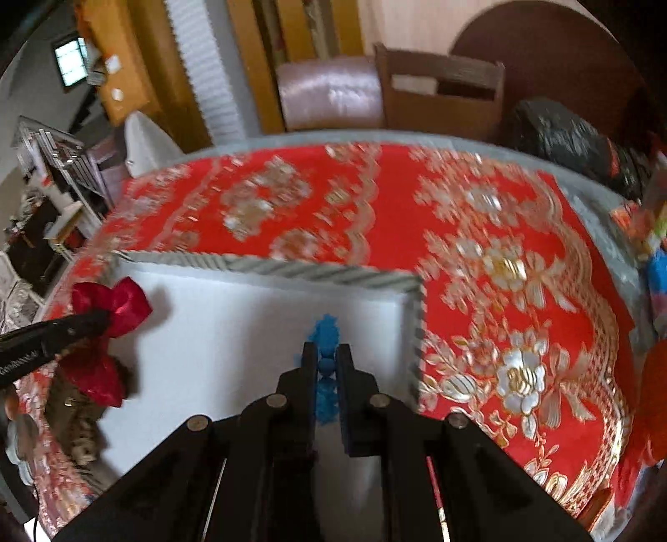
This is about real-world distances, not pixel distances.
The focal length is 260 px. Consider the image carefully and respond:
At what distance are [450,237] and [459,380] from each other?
0.14 metres

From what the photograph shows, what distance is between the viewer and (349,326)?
179 mm

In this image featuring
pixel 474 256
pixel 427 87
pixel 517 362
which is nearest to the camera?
pixel 517 362

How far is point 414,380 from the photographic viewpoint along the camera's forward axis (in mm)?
126

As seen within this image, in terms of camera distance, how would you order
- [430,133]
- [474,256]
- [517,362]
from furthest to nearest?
[430,133]
[474,256]
[517,362]

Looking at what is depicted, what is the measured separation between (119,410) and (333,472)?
0.20 m

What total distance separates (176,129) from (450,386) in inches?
49.24

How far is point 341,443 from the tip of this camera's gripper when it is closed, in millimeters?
61

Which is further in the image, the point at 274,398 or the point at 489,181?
the point at 489,181

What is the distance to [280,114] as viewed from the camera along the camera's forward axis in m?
0.82

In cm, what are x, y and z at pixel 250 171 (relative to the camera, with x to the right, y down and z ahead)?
(-11.0, -17.5, 35.4)

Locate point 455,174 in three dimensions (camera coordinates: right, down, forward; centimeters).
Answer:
(17.6, -14.7, 28.1)

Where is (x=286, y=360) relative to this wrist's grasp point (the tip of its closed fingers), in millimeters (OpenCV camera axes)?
(-26, 16, 42)

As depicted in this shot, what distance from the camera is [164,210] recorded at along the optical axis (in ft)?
1.12

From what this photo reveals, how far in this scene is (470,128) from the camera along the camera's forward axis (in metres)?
0.55

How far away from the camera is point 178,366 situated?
0.585ft

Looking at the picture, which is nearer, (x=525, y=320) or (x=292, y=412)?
(x=292, y=412)

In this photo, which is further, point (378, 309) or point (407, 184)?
point (407, 184)

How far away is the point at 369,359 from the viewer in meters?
0.16

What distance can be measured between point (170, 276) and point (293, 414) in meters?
0.23

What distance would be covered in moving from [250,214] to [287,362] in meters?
0.19

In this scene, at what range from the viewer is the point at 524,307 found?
164 millimetres

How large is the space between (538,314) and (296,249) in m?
0.23

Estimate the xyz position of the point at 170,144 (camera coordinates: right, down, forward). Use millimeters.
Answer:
(-573, -533, 732)

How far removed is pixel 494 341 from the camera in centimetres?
15.5

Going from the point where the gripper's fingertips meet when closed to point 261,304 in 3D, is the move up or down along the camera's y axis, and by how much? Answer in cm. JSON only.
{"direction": "up", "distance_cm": 2.1}

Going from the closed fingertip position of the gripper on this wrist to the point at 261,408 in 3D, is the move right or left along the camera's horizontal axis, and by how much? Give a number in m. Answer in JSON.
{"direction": "left", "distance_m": 0.021}
